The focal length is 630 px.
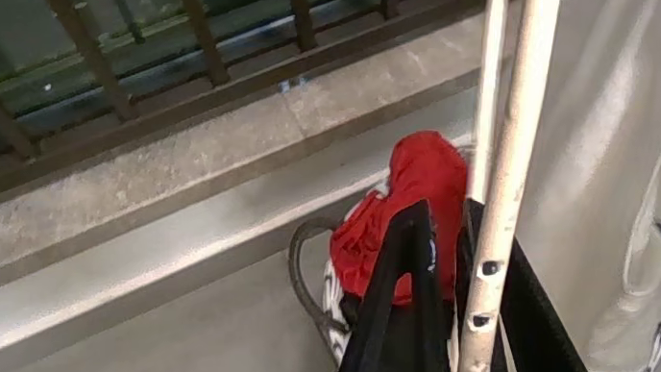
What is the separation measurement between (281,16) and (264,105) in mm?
123

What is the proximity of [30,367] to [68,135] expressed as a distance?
43.5cm

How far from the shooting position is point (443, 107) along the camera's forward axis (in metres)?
0.973

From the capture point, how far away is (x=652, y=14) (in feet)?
0.940

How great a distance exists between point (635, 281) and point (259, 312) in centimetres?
78.9

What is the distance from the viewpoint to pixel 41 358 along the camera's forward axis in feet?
3.423

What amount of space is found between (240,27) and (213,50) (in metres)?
0.072

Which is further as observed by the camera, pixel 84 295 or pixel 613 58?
pixel 84 295

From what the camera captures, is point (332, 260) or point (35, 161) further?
point (35, 161)

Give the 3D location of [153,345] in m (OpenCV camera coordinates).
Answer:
(-0.292, 0.264, 1.037)

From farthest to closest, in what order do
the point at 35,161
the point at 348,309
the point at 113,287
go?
the point at 113,287
the point at 35,161
the point at 348,309

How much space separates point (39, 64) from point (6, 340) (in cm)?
45.7

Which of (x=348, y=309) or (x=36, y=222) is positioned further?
(x=36, y=222)

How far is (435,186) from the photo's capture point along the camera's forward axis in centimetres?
69.5

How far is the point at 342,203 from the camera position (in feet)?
3.518

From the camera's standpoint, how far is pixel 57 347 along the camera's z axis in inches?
40.93

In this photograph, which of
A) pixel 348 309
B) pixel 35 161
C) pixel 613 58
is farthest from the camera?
pixel 35 161

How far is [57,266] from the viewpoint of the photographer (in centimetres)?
90.6

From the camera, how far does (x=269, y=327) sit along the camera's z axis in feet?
3.378

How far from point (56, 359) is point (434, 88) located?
749 mm

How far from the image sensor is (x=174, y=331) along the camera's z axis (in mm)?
1047

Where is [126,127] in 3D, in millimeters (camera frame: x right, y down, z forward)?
(-268, -75, 861)

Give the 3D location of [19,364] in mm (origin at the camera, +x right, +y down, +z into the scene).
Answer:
(-504, 292, 1033)
